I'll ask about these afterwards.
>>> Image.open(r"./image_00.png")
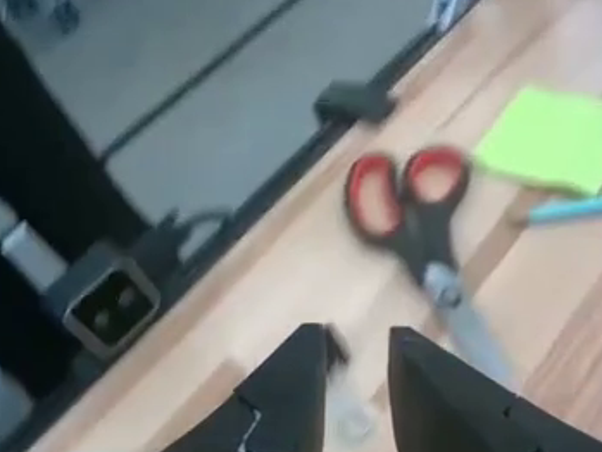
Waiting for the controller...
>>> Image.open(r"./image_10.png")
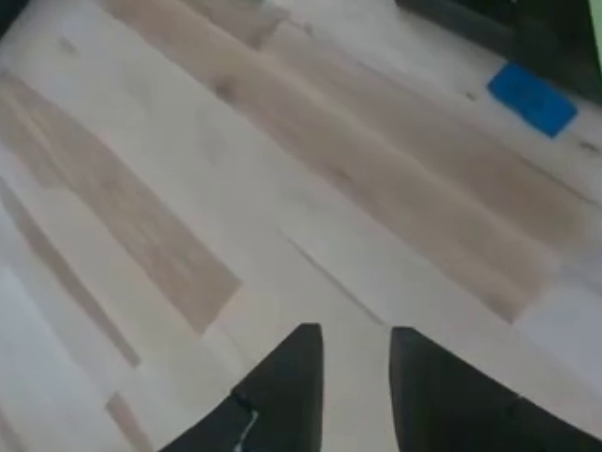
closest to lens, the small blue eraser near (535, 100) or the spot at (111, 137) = The small blue eraser near (535, 100).
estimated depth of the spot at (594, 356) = 28 cm.
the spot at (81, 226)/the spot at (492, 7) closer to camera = The spot at (492, 7).
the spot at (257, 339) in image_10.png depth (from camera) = 36 cm.
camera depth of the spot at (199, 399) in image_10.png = 36 cm.
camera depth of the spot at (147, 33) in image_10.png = 48 cm.
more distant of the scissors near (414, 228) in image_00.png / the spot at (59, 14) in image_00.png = The spot at (59, 14) in image_00.png.
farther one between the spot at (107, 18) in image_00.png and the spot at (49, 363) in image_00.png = The spot at (107, 18) in image_00.png.
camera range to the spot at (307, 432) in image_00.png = 7 cm.
